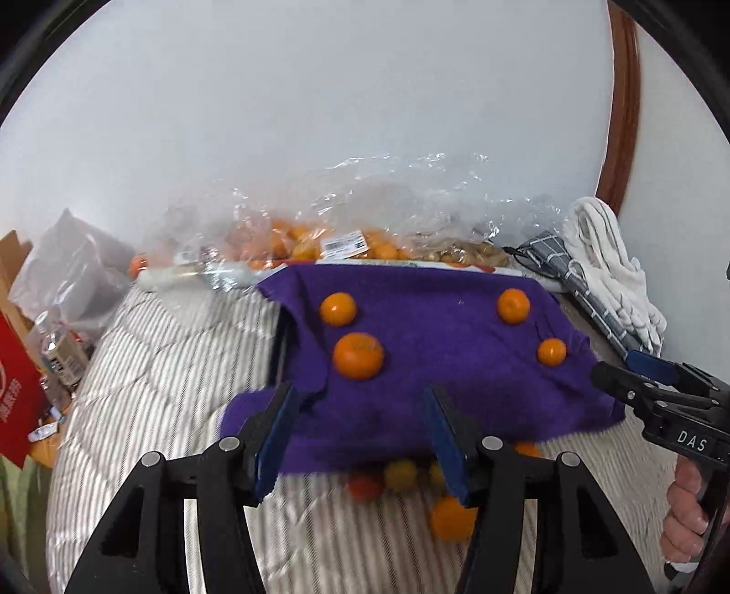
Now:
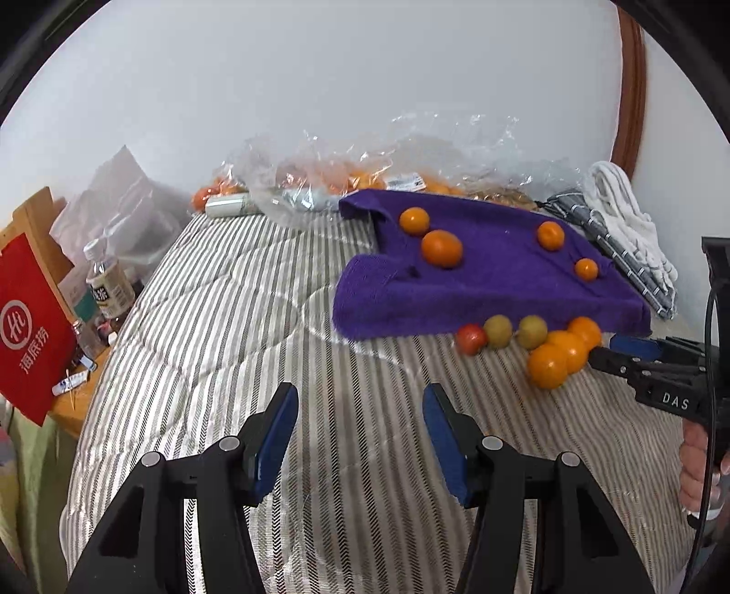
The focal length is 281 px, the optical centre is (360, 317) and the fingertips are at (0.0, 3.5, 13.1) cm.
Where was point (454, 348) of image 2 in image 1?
[348, 491]
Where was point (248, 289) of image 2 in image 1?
[160, 398]
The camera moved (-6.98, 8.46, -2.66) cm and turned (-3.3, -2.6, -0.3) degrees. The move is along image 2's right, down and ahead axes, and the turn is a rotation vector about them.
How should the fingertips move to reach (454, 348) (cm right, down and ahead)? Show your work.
Same point in image 1: (348, 491)
Lens distortion: too large to triangulate
Estimated depth: about 19.7 cm
Right of the camera: about 6.9 cm
Down from the camera: about 2.3 cm
Offset = (right, down, depth) - fingertips = (6.9, 2.3, 19.7) - (0.0, 3.5, 13.1) = (6.9, -1.2, 6.6) cm
Between the fingers? no
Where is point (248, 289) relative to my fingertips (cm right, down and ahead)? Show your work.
Same point in image 1: (160, 398)
Lens distortion: too large to triangulate
Estimated depth: about 23.5 cm
Right of the camera: about -9.9 cm
Down from the camera: about -2.4 cm
Offset = (right, down, depth) - fingertips = (-9.9, -2.4, 23.5) - (0.0, 3.5, 13.1) = (-9.9, -5.9, 10.4) cm
Between the fingers? no
